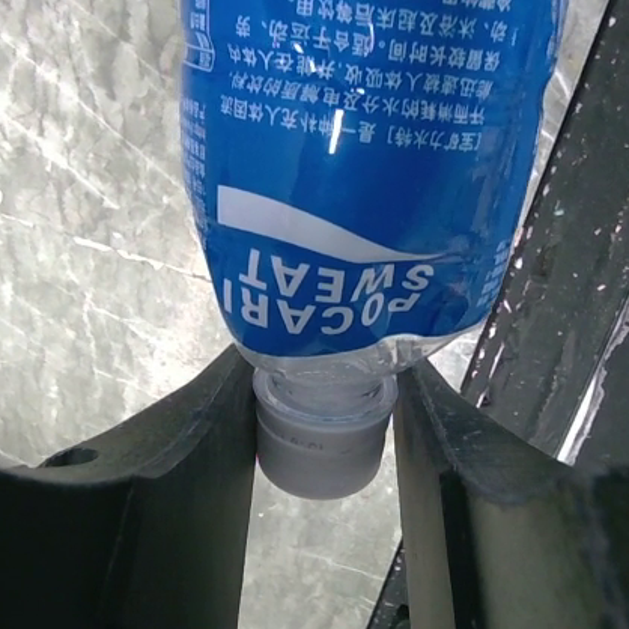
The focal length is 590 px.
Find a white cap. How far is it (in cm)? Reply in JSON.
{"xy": [316, 456], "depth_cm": 11.7}
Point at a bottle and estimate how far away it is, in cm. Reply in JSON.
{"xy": [369, 57], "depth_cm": 7.6}
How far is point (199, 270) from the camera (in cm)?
29.9
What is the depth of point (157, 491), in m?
0.065
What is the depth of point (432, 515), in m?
0.074
